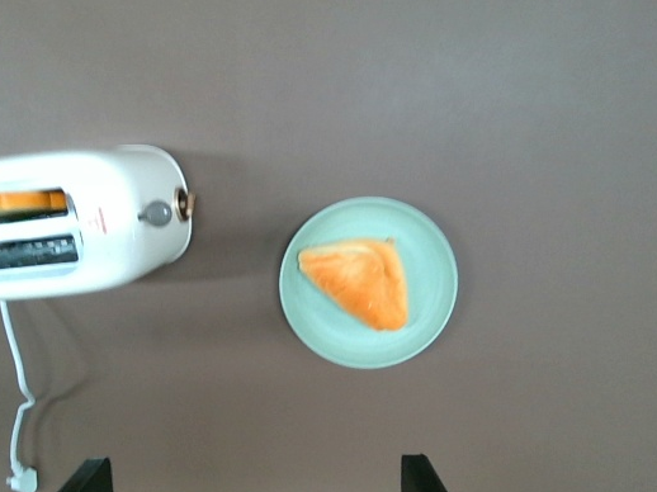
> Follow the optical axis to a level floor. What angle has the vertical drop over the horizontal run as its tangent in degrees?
80°
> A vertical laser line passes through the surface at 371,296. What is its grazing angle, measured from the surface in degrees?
70°
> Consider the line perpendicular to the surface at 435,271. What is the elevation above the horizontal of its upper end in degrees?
77°
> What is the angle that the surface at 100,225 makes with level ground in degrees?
1°
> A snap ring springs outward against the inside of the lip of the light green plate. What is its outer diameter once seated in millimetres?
185 mm
